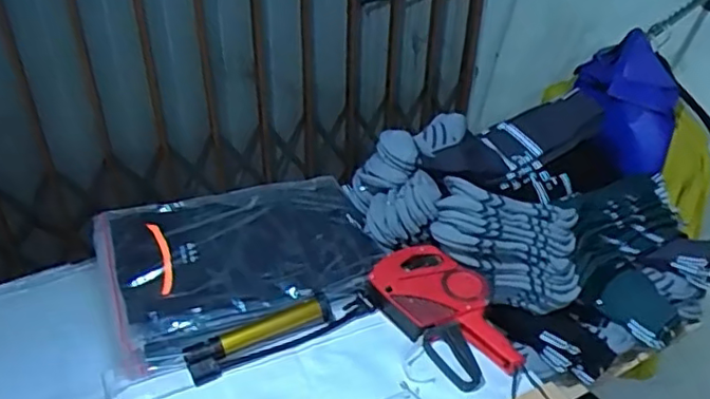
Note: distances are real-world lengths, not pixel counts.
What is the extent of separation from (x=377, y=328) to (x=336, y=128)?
1463 mm

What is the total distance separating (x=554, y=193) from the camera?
1134mm

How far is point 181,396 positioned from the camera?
757 millimetres

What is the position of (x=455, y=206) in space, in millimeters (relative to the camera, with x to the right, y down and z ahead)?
(137, 9, 881)

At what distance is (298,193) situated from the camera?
41.39 inches

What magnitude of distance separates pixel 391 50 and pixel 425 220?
133.8 centimetres

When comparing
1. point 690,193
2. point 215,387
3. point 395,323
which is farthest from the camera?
point 690,193

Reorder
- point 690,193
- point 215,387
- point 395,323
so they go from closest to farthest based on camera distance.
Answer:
point 215,387
point 395,323
point 690,193

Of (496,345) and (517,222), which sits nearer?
(496,345)

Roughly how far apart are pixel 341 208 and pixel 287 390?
318mm

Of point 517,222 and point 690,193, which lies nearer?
point 517,222

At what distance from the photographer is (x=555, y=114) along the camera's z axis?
4.164ft

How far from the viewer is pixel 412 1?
202.9 cm

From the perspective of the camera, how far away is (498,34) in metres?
2.050

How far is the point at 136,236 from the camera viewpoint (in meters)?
0.977

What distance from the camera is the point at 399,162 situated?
96.7 cm

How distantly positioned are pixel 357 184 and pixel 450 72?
146.7 cm

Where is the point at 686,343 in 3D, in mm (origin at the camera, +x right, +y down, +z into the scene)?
(857, 373, 1675)

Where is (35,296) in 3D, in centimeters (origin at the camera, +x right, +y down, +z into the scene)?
(-51.8, 15.7, 105.0)

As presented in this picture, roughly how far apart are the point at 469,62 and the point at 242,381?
1.727 metres

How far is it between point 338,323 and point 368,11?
1.455 m

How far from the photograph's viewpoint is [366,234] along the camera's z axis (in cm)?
98.0

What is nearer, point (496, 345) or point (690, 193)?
point (496, 345)
